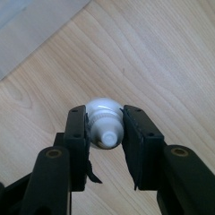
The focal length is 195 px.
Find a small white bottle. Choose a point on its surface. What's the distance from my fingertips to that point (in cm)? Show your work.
Where the fingertips would meet: at (103, 122), depth ≈ 11.2 cm
Small white bottle: at (104, 122), depth ≈ 9.5 cm
Ahead = object depth − fingertip depth = 9.5 − 11.2 = -1.7 cm
Right of the fingertips ≈ -0.1 cm
Down from the fingertips ≈ -0.1 cm
Distance = √(ahead² + right² + down²) = √((-1.7)² + (-0.1)² + (-0.1)²) = 1.7 cm
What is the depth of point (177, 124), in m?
0.221
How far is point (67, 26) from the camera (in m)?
0.208
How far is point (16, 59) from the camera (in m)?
0.206
